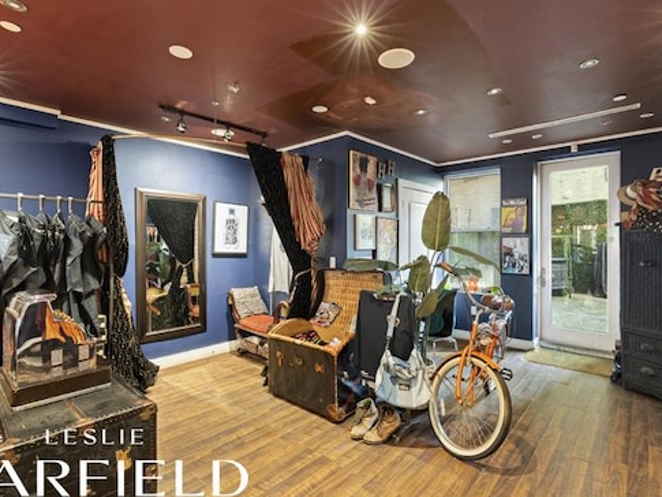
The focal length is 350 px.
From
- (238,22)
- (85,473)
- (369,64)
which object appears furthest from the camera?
(369,64)

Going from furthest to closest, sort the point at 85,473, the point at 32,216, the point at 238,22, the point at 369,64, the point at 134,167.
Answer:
the point at 134,167
the point at 32,216
the point at 369,64
the point at 238,22
the point at 85,473

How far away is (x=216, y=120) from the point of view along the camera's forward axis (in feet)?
11.5

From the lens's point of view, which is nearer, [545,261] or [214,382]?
[214,382]

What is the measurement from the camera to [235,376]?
3702 millimetres

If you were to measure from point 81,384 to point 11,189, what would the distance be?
2515 mm

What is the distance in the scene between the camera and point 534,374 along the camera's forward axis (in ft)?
12.0

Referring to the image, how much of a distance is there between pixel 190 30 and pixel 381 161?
8.77 feet

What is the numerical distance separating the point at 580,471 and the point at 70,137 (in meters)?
4.88

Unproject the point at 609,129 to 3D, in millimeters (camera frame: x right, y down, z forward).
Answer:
(3037, -1302, 3745)

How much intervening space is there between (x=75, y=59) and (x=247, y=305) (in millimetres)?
3001

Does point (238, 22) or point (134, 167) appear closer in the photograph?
point (238, 22)

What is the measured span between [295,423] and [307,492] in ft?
2.50

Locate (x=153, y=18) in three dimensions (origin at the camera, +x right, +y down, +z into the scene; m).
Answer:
(-0.97, -1.26, 1.91)

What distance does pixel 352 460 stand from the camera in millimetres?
2241

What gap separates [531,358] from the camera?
4179mm

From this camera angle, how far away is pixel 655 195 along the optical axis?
291 centimetres

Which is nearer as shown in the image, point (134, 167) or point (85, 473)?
point (85, 473)

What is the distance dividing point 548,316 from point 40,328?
17.2 feet

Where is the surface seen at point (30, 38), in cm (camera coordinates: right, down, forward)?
(-180, -126, 212)

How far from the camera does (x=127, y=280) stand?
3765 mm

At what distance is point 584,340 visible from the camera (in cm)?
437

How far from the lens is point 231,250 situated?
452 cm
